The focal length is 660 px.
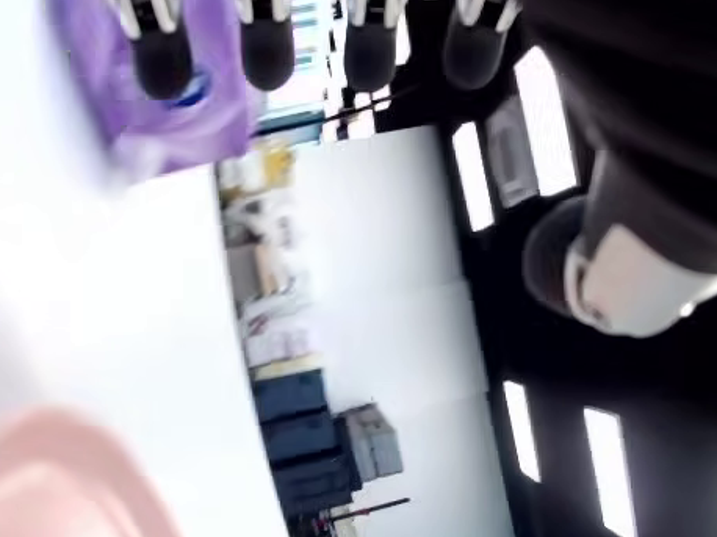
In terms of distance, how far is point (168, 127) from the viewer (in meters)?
0.267

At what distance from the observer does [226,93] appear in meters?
0.263

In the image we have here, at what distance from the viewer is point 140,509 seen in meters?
0.159

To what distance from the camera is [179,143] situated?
0.276m

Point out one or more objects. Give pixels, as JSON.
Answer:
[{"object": "purple pack", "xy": [218, 116]}]
